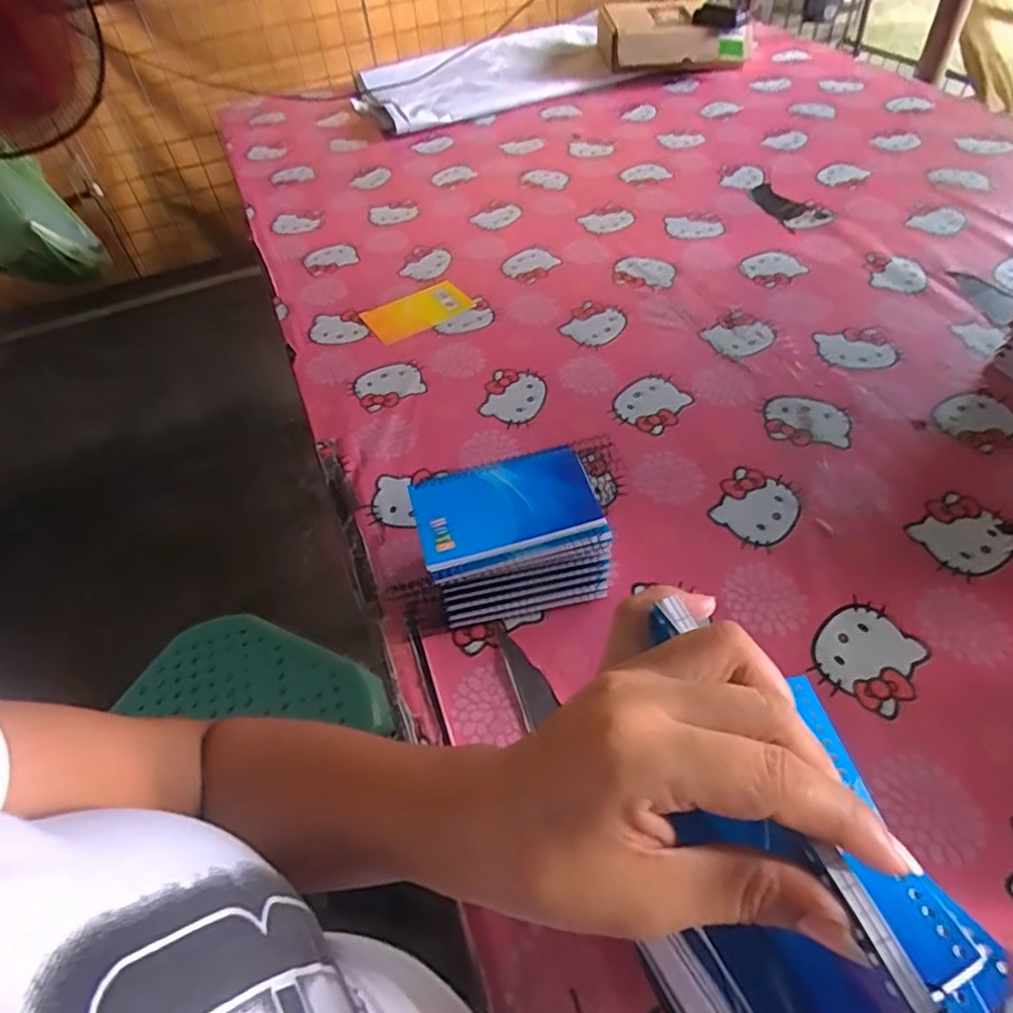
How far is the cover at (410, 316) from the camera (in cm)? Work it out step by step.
Opposite edges: (370, 331), (465, 294)
True size ≈ 13.1 cm
Size in pixels = sqrt((465 - 370)^2 + (331 - 294)^2) = 102 px
Focal length ≈ 640 px
Depth = focal length * true size / size in pixels = 640 * 13.1 / 102 = 82.2 cm
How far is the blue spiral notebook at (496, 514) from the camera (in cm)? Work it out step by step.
Opposite edges: (418, 533), (594, 490)
True size ≈ 13.4 cm
Size in pixels = sqrt((594 - 418)^2 + (533 - 490)^2) = 181 px
Depth = focal length * true size / size in pixels = 640 * 13.4 / 181 = 47.4 cm
